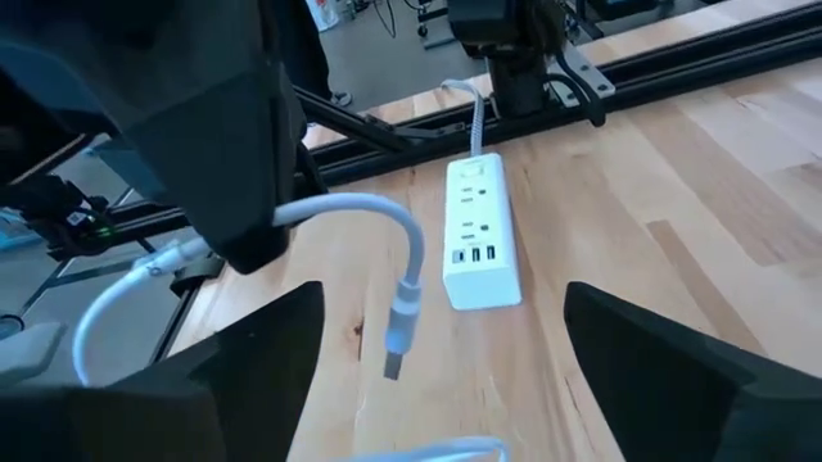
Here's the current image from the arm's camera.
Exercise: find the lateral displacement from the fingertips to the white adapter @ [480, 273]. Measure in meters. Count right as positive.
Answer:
0.036
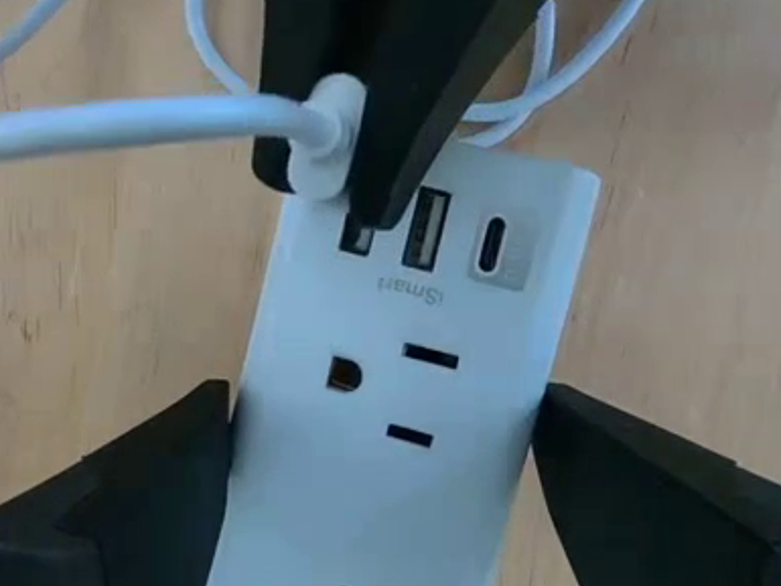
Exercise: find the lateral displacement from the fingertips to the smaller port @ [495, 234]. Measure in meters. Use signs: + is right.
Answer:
0.016
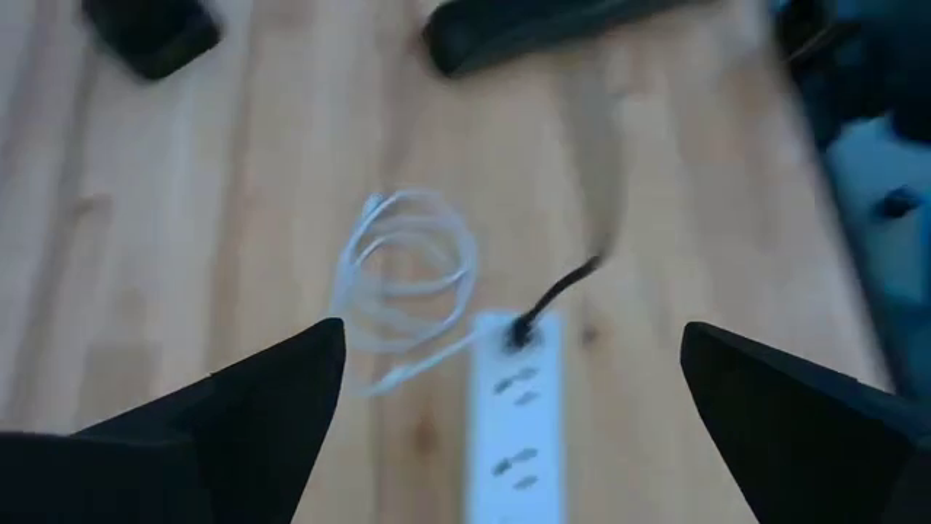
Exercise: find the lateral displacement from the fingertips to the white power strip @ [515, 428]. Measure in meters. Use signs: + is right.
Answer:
0.017
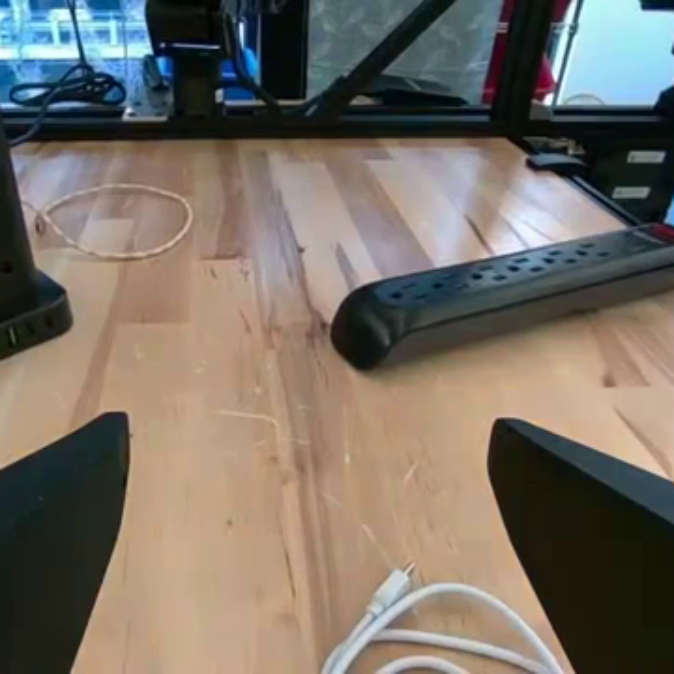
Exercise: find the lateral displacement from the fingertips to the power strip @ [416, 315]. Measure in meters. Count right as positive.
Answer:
0.077
